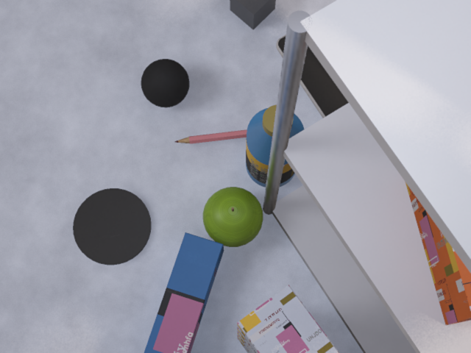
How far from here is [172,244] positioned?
2.846ft

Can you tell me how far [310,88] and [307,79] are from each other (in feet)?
0.04

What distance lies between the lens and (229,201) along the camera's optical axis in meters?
0.82

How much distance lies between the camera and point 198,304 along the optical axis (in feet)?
2.65

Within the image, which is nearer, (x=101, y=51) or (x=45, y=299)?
(x=45, y=299)

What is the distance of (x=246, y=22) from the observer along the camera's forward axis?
0.94 meters

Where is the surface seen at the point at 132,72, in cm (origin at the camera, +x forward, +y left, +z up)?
(92.5, 12.6, 12.7)

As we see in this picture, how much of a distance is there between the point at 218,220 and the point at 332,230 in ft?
0.44

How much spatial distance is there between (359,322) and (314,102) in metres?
0.26

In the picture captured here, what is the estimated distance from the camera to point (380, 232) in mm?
629

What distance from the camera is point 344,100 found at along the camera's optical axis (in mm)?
906

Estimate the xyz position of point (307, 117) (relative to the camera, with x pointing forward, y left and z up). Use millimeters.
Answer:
(909, -87, 71)

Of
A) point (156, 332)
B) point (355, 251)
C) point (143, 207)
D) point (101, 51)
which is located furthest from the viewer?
point (101, 51)

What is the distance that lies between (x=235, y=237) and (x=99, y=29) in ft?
1.06

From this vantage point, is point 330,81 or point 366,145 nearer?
point 366,145

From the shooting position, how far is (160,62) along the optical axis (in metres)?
0.87

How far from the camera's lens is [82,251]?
862mm

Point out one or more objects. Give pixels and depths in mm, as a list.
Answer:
- pencil (213, 137): 893 mm
- coaster (112, 226): 869 mm
